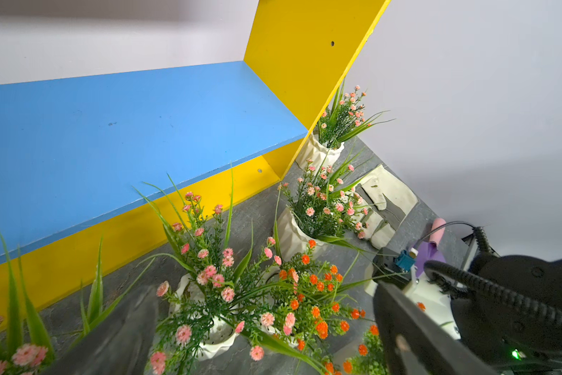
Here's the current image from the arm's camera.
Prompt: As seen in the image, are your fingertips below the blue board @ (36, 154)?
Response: Yes.

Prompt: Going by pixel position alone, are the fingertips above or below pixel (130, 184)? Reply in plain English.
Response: The fingertips appear below pixel (130, 184) in the image.

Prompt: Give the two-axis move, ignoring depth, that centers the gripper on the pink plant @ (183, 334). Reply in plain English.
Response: You'd go 2.3 inches left and 4.0 inches down.

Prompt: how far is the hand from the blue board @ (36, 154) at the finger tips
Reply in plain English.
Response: Estimated at 10.9 inches.

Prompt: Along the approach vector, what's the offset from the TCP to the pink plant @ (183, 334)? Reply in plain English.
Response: The pink plant @ (183, 334) is 1.8 inches ahead.

